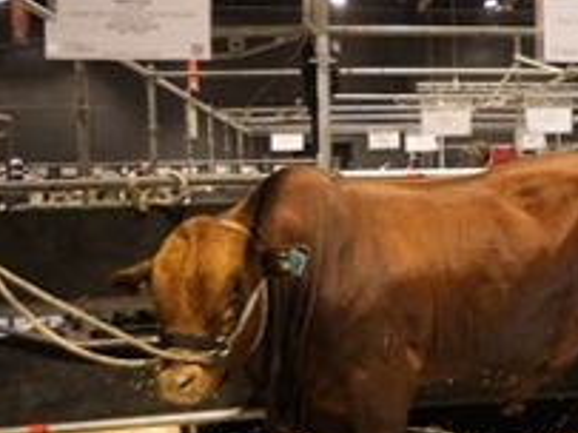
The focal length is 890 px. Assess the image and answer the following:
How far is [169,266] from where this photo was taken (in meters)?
3.41

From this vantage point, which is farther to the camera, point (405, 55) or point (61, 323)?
point (405, 55)

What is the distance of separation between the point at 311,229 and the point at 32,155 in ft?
58.3

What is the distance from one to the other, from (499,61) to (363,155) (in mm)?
3710

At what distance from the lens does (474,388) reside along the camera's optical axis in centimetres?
398

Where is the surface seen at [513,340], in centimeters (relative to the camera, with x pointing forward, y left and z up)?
(359, -92, -52)

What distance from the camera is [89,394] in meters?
3.95

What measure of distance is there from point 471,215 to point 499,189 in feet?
0.67

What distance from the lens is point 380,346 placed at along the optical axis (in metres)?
3.43

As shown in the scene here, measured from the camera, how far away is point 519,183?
373cm

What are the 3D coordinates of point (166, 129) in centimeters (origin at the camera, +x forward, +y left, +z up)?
(1967, 238, 182)

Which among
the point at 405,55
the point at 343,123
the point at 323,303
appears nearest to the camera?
the point at 323,303

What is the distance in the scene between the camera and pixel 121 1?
3.89 meters

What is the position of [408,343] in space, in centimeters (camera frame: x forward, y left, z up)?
(347, -47, -49)

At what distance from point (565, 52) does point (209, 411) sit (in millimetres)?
2215

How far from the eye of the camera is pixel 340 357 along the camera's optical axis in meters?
3.46

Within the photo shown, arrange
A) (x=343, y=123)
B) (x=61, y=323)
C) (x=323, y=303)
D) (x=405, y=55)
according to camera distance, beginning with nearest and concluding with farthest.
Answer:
1. (x=323, y=303)
2. (x=61, y=323)
3. (x=343, y=123)
4. (x=405, y=55)

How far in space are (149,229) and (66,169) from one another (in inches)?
220

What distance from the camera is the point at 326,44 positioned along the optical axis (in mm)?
3953

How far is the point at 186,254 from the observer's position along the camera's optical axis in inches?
134

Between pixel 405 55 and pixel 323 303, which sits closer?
pixel 323 303

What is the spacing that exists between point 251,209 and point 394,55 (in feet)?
49.0
